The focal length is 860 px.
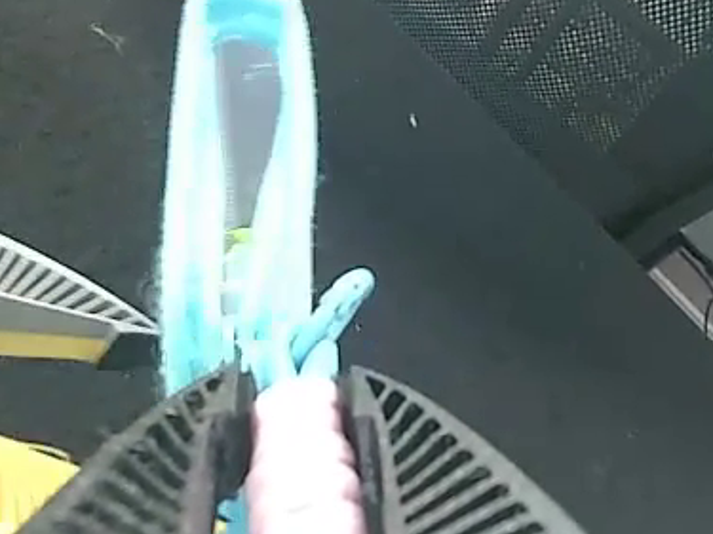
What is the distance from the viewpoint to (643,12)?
48.3cm

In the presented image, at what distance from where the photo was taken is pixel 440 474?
103 mm

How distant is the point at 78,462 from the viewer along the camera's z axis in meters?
0.332

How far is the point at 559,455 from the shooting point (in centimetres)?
41.7

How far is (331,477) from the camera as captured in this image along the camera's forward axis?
0.116 m

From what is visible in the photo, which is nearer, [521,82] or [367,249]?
[367,249]

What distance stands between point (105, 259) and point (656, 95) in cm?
33.4

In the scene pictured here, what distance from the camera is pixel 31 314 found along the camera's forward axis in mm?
202

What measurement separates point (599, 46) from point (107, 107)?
290 mm

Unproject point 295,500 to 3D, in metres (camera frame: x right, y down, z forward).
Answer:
(-0.008, 0.030, 0.113)

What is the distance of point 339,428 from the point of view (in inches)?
4.96

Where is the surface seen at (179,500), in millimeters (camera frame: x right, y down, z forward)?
(-20, 27, 99)

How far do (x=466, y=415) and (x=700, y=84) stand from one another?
0.790 ft

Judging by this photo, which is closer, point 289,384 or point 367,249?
point 289,384

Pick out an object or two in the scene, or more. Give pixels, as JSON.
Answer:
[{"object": "cord", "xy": [305, 496]}]

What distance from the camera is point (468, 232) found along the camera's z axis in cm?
47.7

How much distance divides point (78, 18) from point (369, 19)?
184 mm
